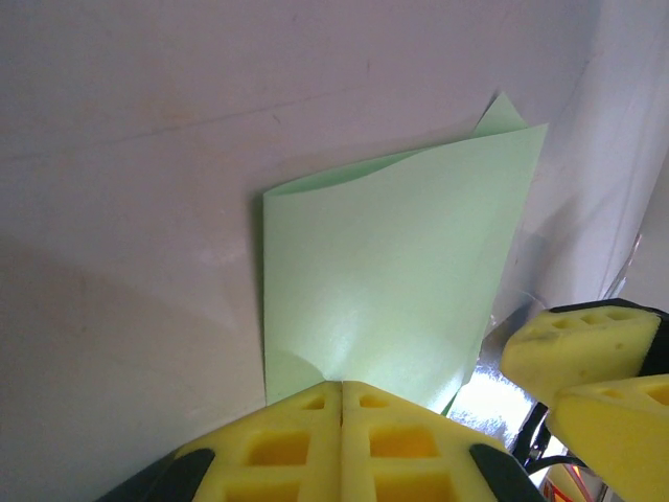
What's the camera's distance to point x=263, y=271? About 66 millimetres
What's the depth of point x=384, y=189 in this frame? About 82 millimetres
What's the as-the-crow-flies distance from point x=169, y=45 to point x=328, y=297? About 50 millimetres
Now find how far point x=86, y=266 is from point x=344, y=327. About 53 millimetres
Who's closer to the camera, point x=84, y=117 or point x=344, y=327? Point x=84, y=117
